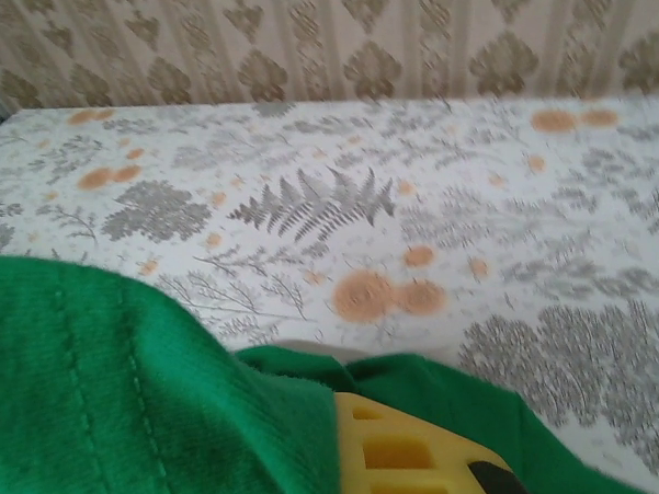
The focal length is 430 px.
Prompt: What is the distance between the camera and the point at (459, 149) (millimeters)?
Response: Roughly 412mm.

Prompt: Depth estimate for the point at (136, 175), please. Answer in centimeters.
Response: Roughly 48.3cm.

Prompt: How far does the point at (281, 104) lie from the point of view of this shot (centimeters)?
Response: Roughly 53.0cm.

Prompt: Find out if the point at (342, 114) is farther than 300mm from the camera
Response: Yes.

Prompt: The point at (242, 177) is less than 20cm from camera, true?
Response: No.

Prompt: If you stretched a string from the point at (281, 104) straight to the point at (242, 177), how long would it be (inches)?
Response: Roughly 5.5in.

